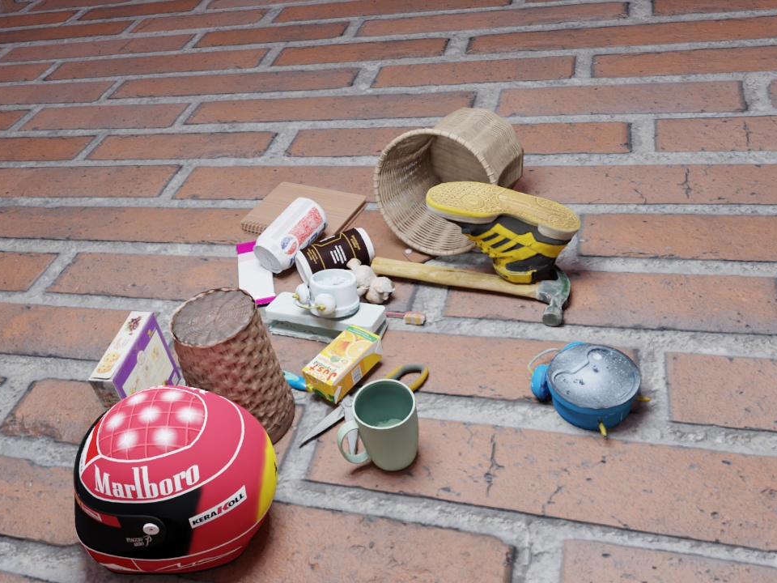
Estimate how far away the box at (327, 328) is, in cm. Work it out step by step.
Edges: (263, 310), (386, 328)
True size across the view ≈ 20.4 cm
Size in the image = √((386 − 263)² + (328 − 310)²) = 124 px
Focal length ≈ 740 px
Distance from the camera = focal length × true size ÷ size in the image = 740 × 20.4 ÷ 124 = 121.7 cm
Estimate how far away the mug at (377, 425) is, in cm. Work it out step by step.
Edges: (385, 378), (385, 470)
True size across the view ≈ 12.1 cm
Size in the image = 470 − 378 = 92 px
Distance from the camera = focal length × true size ÷ size in the image = 740 × 12.1 ÷ 92 = 97.3 cm
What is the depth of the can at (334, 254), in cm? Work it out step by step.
Edges: (295, 264), (371, 242)
True size across the view ≈ 14.1 cm
Size in the image = √((371 − 295)² + (264 − 242)²) = 79 px
Distance from the camera = focal length × true size ÷ size in the image = 740 × 14.1 ÷ 79 = 132.1 cm
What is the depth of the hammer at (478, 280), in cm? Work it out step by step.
Edges: (372, 260), (563, 318)
True size across the view ≈ 32.9 cm
Size in the image = √((563 − 372)² + (318 − 260)²) = 200 px
Distance from the camera = focal length × true size ÷ size in the image = 740 × 32.9 ÷ 200 = 121.7 cm
